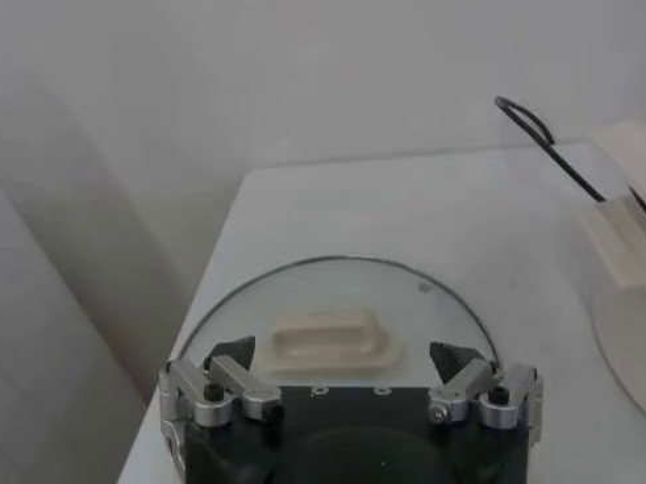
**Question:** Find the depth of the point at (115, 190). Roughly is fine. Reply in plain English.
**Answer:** From the viewpoint of this photo, the point at (115, 190) is 0.68 m away.

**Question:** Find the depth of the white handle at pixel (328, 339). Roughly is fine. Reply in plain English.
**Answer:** From the viewpoint of this photo, the white handle at pixel (328, 339) is 0.32 m away.

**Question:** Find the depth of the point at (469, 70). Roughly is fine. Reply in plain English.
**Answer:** From the viewpoint of this photo, the point at (469, 70) is 0.55 m away.

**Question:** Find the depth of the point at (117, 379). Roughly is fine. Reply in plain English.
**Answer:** From the viewpoint of this photo, the point at (117, 379) is 0.73 m away.

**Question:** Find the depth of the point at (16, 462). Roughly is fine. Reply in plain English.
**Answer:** From the viewpoint of this photo, the point at (16, 462) is 0.52 m away.

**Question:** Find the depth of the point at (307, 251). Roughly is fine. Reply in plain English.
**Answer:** From the viewpoint of this photo, the point at (307, 251) is 0.48 m away.

